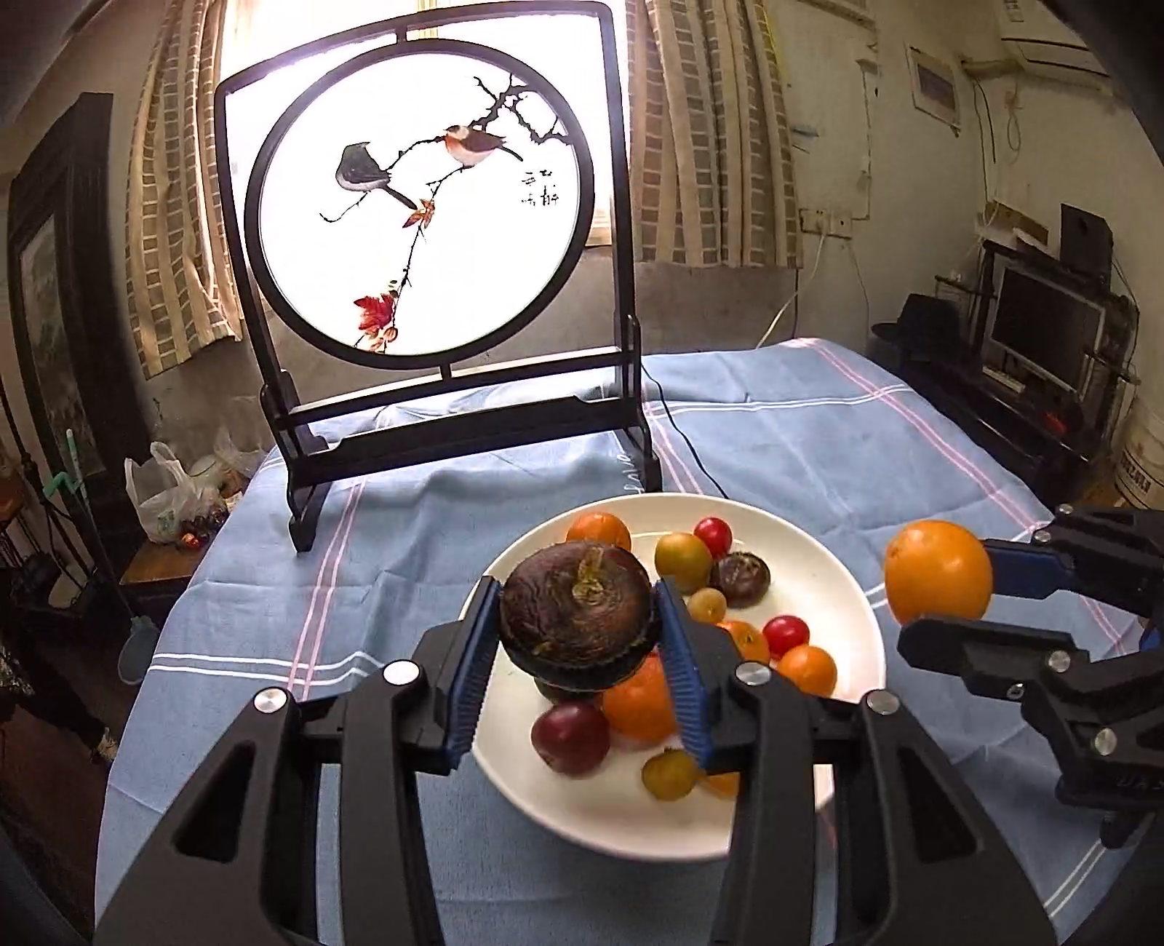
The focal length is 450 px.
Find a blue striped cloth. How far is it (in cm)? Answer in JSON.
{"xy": [806, 431], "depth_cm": 46.4}
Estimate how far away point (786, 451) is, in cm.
43.6
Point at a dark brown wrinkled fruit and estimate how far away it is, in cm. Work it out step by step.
Pixel: (575, 605)
Edges: (501, 615), (651, 615)
Span in the image = 651 - 501 = 150 px
Real span ≈ 3.6 cm
Depth = focal length * real span / span in the image = 450 * 3.6 / 150 = 10.8 cm
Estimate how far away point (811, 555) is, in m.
0.28
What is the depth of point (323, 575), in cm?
32.7
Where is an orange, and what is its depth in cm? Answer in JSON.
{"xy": [935, 563], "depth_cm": 8.9}
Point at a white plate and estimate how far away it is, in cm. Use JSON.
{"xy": [608, 813], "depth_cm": 17.3}
